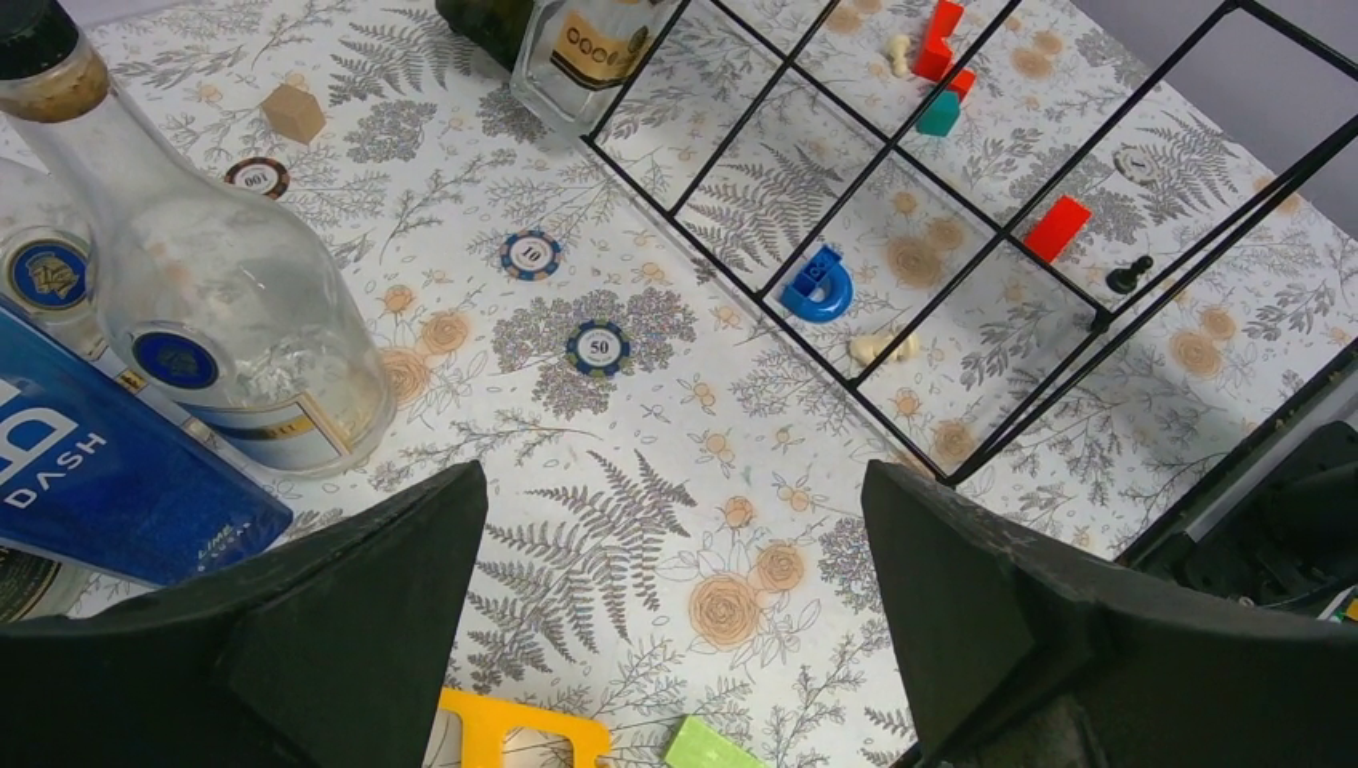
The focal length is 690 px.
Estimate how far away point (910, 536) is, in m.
0.122
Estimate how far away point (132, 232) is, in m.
0.230
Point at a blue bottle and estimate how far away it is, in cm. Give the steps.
Pixel: (125, 503)
Edges: (49, 556), (150, 408)
Size in the image = √((150 - 49)² + (556 - 408)²) = 179 px
Physical size ≈ 6.2 cm
Distance from the camera = focal length · physical size / size in the image = 690 · 6.2 / 179 = 23.9 cm
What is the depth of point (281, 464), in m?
0.353
